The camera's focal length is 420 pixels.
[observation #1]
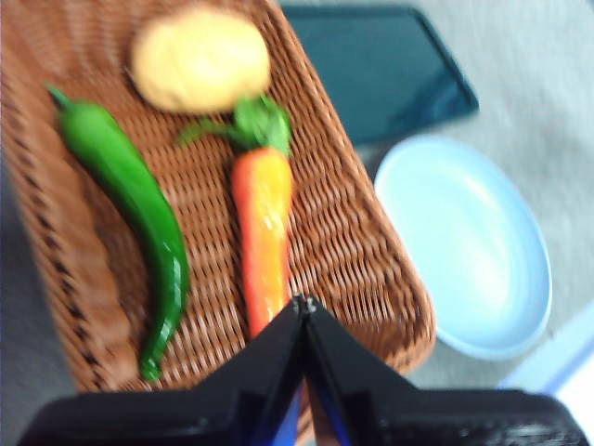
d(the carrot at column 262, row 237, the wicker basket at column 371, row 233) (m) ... 0.074
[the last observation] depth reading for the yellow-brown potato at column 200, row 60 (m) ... 0.260
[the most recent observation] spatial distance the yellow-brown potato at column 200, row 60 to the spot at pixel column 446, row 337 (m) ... 0.276
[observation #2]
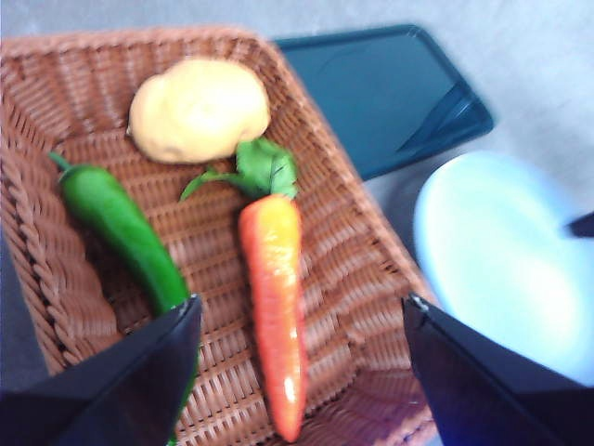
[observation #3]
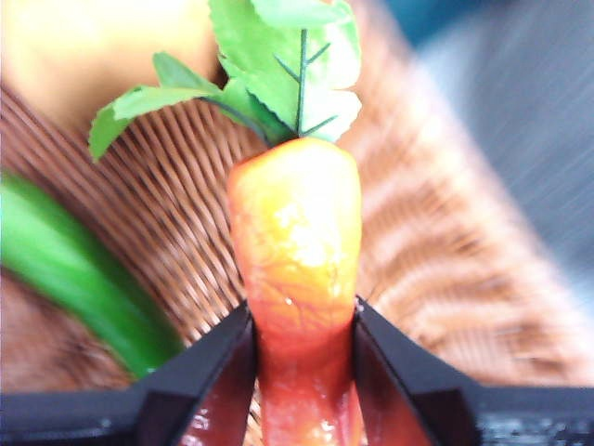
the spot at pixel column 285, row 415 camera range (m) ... 0.115
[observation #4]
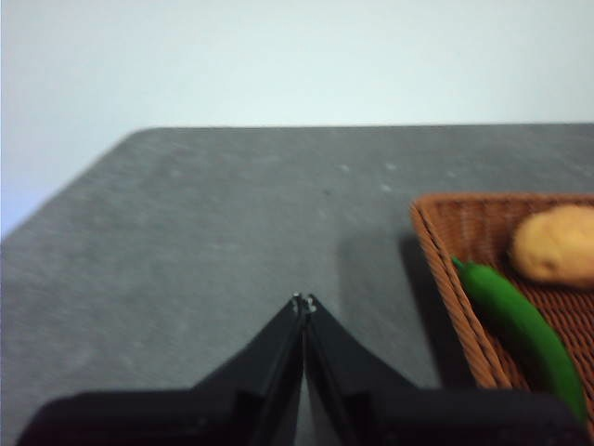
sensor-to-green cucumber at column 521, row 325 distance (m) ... 0.268
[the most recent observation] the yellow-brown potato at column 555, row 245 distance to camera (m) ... 0.313
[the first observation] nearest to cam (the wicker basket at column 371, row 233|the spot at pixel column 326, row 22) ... wicker basket at column 371, row 233
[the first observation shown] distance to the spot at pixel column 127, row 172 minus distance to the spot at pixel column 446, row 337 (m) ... -0.106
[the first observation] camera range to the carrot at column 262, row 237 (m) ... 0.265
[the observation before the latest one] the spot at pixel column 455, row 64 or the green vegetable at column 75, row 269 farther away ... spot at pixel column 455, row 64
